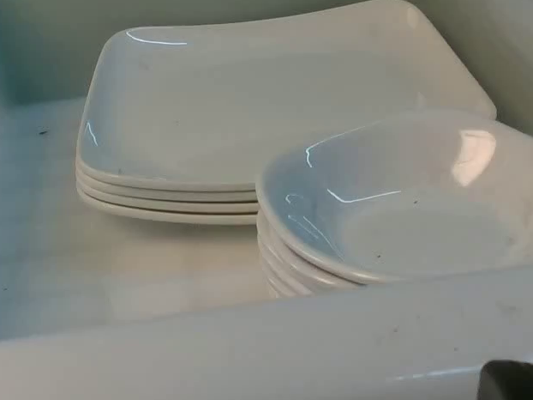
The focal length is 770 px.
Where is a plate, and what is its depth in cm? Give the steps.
Pixel: (219, 93)
Edge pixels: (82, 122), (472, 76)
Span in pixels = sqrt((472 - 82)**2 + (122 - 76)**2) = 393 px
Actual span ~ 22.7 cm
Depth = focal length * actual span / span in pixels = 770 * 22.7 / 393 = 44.5 cm
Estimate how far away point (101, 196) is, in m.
0.40
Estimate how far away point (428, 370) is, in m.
0.14
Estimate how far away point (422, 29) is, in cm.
52.2
